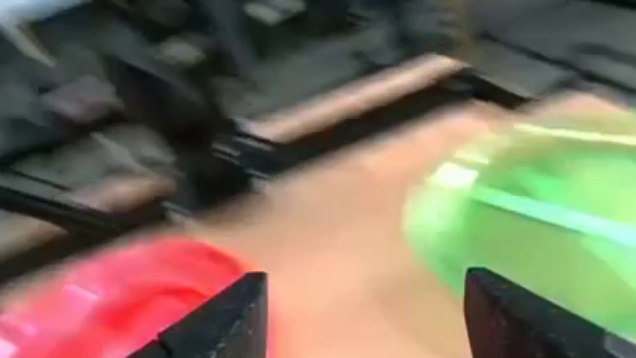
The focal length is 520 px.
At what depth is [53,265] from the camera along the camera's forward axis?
0.606m

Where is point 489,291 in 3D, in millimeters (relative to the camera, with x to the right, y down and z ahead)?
(30, 20, 91)

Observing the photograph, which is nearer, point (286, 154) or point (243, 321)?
point (243, 321)

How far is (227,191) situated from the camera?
343 millimetres

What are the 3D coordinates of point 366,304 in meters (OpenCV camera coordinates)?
(0.022, 0.057, 0.234)

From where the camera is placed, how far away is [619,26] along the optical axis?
8.437ft

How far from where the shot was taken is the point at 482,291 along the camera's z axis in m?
0.093

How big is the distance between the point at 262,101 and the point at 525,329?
2950 mm

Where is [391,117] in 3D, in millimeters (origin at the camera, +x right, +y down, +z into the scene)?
(93, -77, 668)

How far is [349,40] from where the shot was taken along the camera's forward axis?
3.368 m

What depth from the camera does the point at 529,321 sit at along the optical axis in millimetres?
78

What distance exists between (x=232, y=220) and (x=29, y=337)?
0.409 feet

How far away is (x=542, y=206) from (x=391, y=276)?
8.3cm

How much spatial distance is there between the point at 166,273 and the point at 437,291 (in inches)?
5.50

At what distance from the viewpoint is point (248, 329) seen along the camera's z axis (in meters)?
0.083

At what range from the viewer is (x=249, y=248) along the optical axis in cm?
29.0

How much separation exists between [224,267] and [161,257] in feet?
0.129

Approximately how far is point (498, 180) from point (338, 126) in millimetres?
422

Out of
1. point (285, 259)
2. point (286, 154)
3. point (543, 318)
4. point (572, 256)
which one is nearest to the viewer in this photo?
point (543, 318)

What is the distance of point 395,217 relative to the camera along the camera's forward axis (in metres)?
0.282

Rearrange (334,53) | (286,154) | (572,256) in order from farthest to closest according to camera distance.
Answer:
1. (334,53)
2. (286,154)
3. (572,256)

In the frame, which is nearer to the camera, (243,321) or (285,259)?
(243,321)

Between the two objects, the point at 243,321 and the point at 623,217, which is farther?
the point at 623,217
